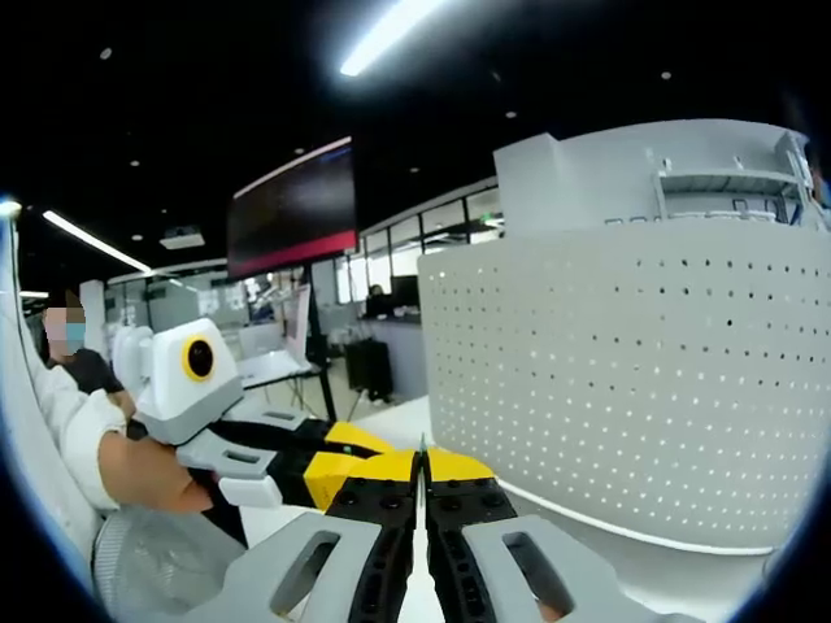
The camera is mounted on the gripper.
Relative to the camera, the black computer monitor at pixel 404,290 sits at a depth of 304 centimeters.
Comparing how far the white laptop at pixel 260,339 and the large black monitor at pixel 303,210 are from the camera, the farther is the white laptop.
